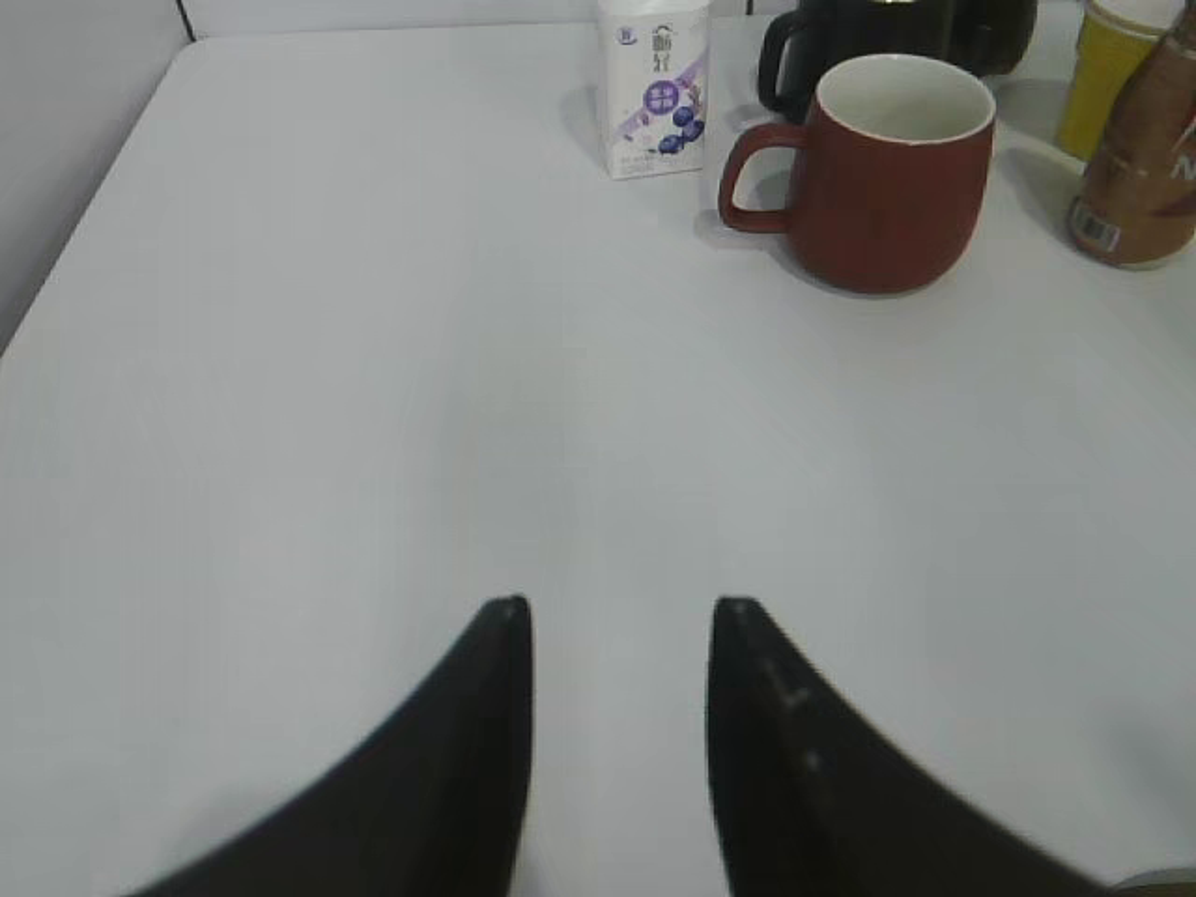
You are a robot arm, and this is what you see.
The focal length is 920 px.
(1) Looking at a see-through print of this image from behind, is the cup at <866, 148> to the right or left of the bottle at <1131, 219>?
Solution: right
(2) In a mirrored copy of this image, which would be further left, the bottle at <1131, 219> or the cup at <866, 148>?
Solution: the bottle
